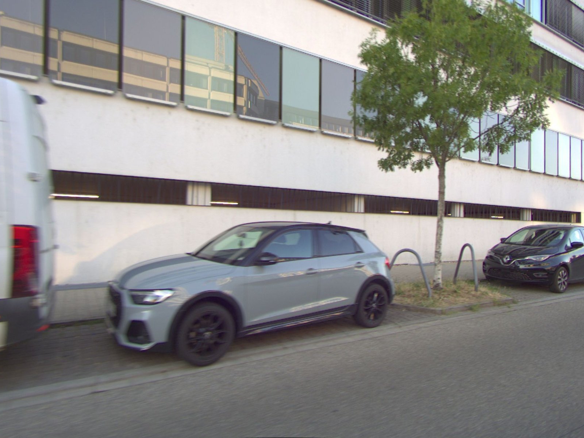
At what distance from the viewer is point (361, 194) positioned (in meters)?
12.5

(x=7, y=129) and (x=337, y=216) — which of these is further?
(x=337, y=216)

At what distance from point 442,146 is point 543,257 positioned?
4.01 m

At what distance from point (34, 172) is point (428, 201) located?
15.6 m

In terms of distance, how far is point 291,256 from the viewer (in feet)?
14.3

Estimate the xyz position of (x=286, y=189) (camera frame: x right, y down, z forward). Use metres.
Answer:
(-0.19, -0.92, 11.79)

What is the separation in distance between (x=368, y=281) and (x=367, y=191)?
7.28 metres

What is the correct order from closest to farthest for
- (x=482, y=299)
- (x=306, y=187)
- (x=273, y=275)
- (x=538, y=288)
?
(x=273, y=275) → (x=482, y=299) → (x=538, y=288) → (x=306, y=187)

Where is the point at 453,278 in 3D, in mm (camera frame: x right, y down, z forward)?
(4008, 1414, 8959)

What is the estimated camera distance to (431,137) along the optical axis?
670 cm

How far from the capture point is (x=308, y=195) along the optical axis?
45.5ft

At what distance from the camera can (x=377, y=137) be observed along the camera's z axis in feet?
27.9

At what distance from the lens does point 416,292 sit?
693 centimetres

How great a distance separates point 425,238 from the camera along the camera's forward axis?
1368cm

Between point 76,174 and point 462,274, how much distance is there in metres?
10.2

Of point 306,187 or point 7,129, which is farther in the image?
point 306,187

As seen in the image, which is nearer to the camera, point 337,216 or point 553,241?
point 553,241

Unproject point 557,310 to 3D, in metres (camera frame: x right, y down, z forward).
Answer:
(4.80, 1.58, 6.57)

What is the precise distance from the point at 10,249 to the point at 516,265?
9.69 m

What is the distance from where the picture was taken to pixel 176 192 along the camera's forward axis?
44.3ft

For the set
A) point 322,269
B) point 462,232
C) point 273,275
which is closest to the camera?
point 273,275

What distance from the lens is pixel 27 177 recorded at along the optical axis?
3.00 meters

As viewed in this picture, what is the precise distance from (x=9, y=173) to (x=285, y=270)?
2795 millimetres
